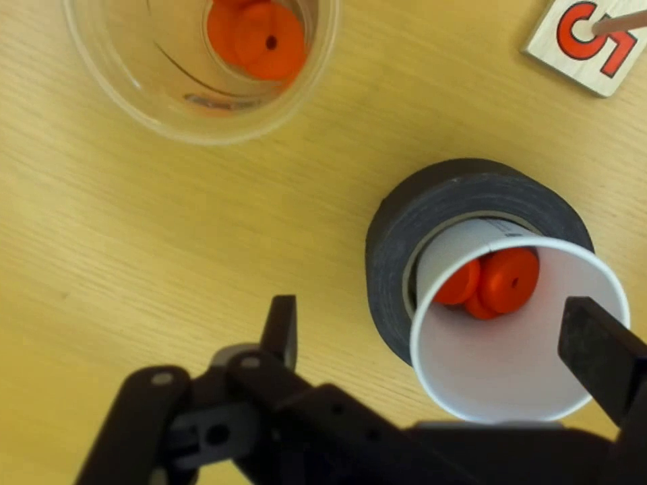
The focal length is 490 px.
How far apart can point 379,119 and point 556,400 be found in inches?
6.73

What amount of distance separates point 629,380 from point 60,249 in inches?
12.48

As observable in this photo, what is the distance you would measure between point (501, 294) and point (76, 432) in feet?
1.04

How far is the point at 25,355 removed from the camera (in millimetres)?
348

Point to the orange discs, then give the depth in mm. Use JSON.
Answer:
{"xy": [509, 279], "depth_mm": 258}

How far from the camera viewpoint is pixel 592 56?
0.835 ft

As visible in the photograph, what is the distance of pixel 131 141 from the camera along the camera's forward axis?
0.970 ft

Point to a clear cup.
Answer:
(221,131)

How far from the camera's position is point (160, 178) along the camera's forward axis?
302mm

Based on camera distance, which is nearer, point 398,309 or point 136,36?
point 136,36

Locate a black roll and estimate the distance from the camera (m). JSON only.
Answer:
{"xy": [477, 192], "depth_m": 0.244}

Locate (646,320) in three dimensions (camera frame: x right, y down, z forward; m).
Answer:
(0.209, 0.051, 0.314)

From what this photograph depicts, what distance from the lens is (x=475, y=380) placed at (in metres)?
0.23

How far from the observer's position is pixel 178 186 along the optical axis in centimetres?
30.3

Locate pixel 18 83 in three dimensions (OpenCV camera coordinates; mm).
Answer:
(-174, -91, 289)

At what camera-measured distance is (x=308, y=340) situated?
33.2cm

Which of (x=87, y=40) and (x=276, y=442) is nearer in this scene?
(x=276, y=442)

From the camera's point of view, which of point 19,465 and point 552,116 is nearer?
point 552,116

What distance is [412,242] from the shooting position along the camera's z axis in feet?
0.83

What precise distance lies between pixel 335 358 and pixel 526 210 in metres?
0.16
